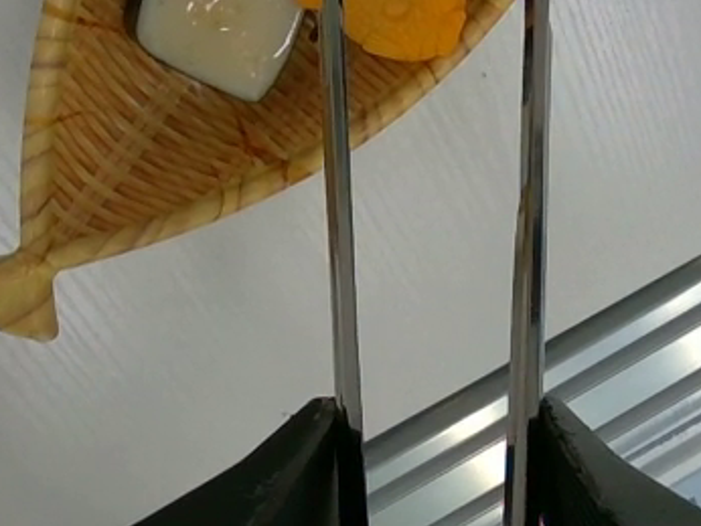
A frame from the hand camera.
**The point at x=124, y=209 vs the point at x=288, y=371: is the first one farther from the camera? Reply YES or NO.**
NO

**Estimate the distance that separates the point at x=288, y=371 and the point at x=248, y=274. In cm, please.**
approx. 4.2 centimetres

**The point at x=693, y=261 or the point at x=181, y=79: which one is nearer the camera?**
the point at x=181, y=79

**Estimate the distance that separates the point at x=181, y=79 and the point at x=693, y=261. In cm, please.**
approx. 20.8 centimetres

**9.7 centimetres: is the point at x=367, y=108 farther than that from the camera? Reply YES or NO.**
YES

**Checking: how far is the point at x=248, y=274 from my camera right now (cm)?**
approx. 28.7 centimetres

